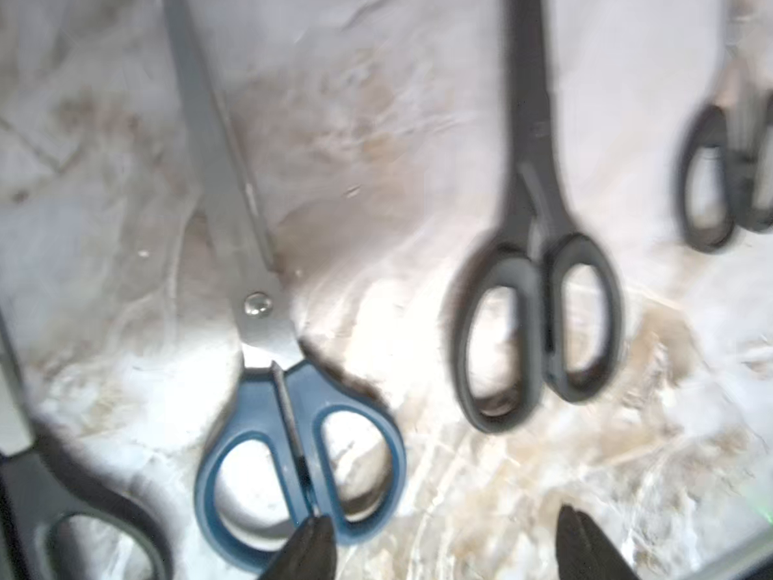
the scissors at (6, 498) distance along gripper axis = 19 millimeters.
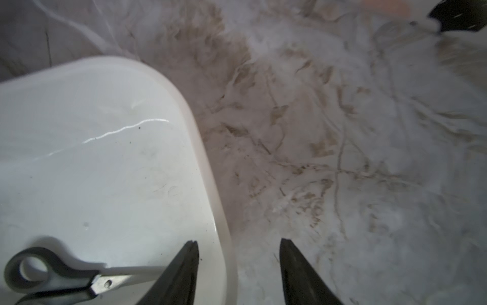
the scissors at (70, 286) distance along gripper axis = 14 millimeters.
